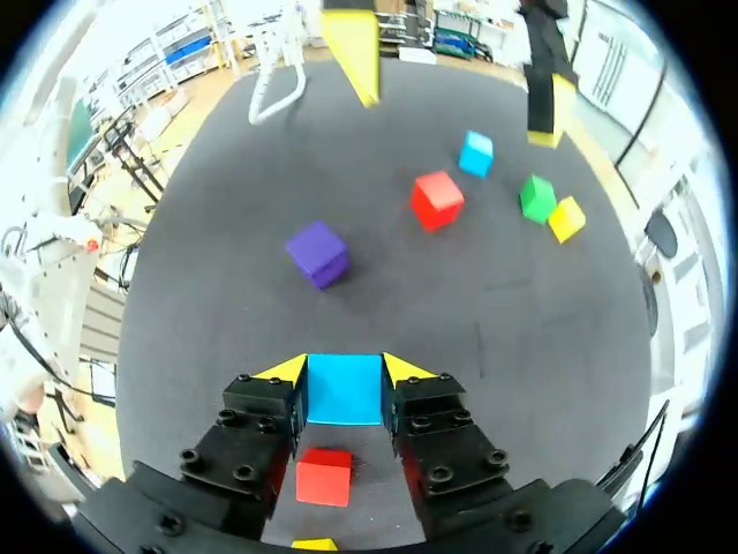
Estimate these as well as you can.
The range from the camera to the spot at <420, 148> is 0.236 m.
Subtracting the depth of the light-blue cube @ <344, 387> from that of the spot at <434, 80> gives 0.229 m.
Between the spot at <434, 80> and the light-blue cube @ <344, 387>, the distance is 0.470 m.
Between the spot at <482, 269> and the spot at <471, 186>, the one closer to the camera is the spot at <482, 269>.
